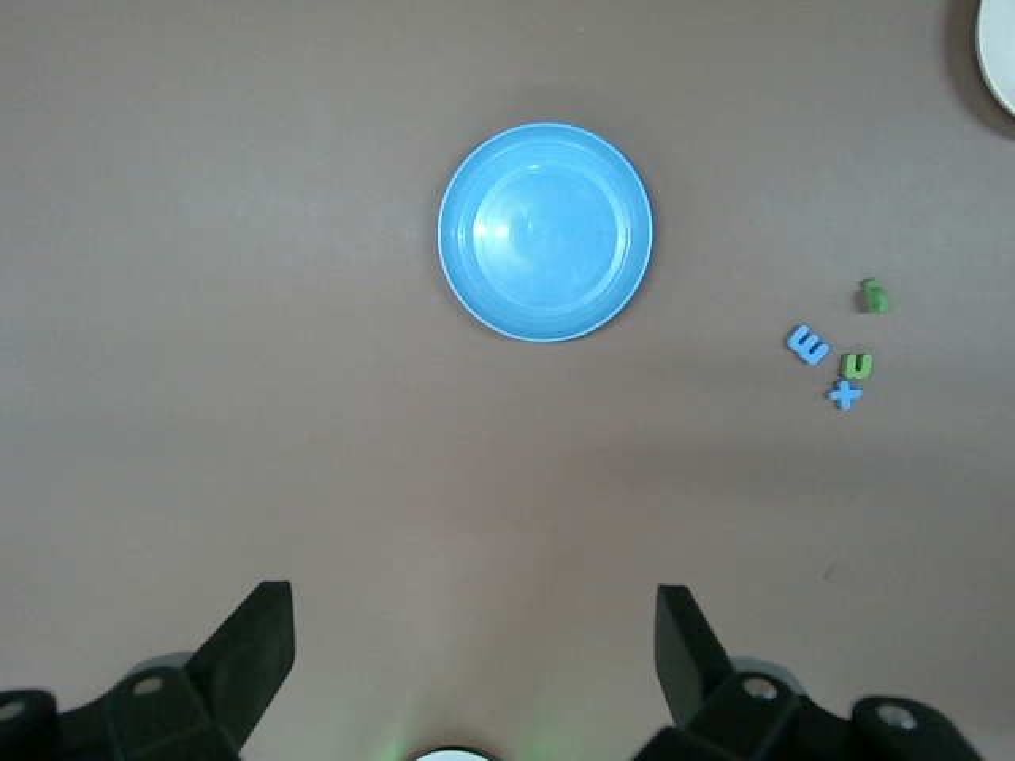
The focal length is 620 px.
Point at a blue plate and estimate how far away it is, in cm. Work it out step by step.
Pixel: (544, 225)
Edges: (545, 124), (545, 341)
Apparent span = 341 − 124 = 217 px
True span ≈ 19.8 cm
Depth = focal length × true span ÷ apparent span = 620 × 19.8 ÷ 217 = 56.6 cm
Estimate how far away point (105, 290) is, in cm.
62.1
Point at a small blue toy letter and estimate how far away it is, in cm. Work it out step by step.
Pixel: (809, 347)
Edges: (792, 331), (822, 359)
Apparent span = √((822 − 792)² + (359 − 331)²) = 41 px
True span ≈ 4.1 cm
Depth = focal length × true span ÷ apparent span = 620 × 4.1 ÷ 41 = 62.0 cm
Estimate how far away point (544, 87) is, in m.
0.568
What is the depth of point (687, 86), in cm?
56.2
